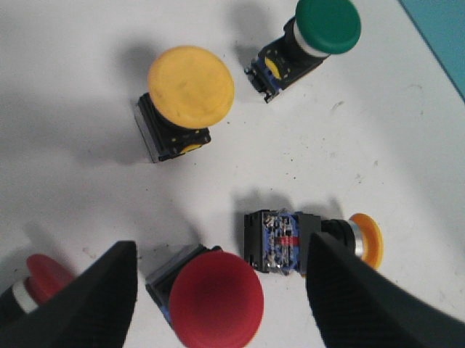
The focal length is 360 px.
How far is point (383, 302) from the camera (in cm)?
7.3
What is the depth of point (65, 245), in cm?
20.1
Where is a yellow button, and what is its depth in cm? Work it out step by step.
Location: (191, 83)
Edge pixels: (148, 87), (233, 87)
Apparent size = 233 - 148 = 85 px
Physical size ≈ 3.7 cm
Depth = focal length · physical size / apparent size = 360 · 3.7 / 85 = 15.7 cm
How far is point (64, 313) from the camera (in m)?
0.071
